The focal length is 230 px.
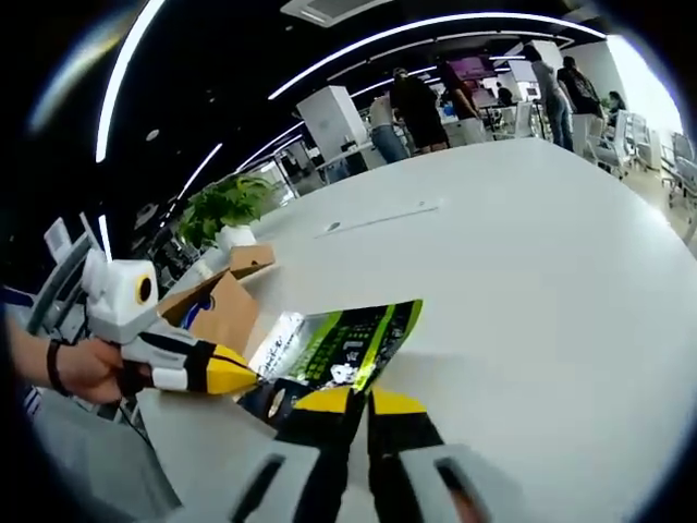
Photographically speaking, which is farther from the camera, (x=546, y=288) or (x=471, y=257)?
(x=471, y=257)

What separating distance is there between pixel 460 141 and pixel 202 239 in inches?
112.11

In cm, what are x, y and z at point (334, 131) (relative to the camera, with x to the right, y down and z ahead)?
(-57.3, -362.3, 470.9)

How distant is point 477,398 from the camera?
0.422 ft

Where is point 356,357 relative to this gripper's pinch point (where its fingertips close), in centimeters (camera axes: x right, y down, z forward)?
(-1.2, -0.6, 1.4)

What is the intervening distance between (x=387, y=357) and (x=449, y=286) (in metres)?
0.131

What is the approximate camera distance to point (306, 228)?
2.082 feet

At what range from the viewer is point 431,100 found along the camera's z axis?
1.843 m

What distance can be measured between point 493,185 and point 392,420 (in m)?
0.450

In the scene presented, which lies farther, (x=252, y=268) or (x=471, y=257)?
(x=252, y=268)

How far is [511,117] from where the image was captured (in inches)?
110.92

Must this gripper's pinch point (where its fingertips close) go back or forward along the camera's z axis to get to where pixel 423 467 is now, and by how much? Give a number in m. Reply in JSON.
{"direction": "back", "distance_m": 0.079}

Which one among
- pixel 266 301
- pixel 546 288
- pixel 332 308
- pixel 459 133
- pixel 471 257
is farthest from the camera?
pixel 459 133

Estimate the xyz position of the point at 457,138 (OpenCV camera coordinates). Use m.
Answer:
(1.216, -1.730, 2.226)

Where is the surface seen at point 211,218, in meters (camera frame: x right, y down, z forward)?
(-0.485, -0.205, 0.628)

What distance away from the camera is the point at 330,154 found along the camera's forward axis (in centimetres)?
509.2

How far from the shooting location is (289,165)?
18.699ft

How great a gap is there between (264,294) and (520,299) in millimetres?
407

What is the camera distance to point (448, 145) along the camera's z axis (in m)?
2.222

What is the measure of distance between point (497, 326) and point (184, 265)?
5.870 m

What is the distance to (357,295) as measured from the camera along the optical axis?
283 mm

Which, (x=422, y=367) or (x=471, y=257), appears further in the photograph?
(x=471, y=257)

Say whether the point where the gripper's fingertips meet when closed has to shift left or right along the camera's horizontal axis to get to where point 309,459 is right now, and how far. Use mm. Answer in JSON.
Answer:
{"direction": "left", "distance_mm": 26}

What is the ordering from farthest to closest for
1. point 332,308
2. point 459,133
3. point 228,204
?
point 459,133 → point 228,204 → point 332,308

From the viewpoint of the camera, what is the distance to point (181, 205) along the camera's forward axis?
464.3 cm

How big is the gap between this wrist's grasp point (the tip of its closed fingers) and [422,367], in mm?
60

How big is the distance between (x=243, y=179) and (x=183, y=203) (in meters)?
6.133
